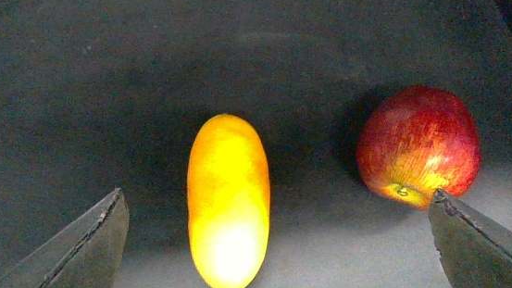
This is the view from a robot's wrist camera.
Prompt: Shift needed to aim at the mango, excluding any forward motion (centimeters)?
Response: left: 1.6 centimetres, down: 8.6 centimetres

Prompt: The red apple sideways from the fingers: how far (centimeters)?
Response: right: 10.0 centimetres

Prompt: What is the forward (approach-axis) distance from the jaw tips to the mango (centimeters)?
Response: 8.9 centimetres

